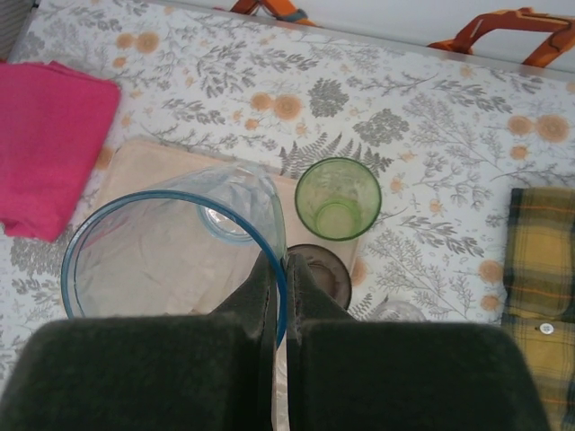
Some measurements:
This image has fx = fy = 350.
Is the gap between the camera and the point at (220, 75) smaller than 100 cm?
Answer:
Yes.
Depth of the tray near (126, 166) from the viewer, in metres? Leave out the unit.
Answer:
0.529
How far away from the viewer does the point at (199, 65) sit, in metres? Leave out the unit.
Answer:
0.549
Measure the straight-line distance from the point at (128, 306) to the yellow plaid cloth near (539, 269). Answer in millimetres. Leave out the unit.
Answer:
438
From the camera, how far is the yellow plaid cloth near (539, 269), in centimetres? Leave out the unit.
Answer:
40.4
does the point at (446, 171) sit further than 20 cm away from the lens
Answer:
Yes.
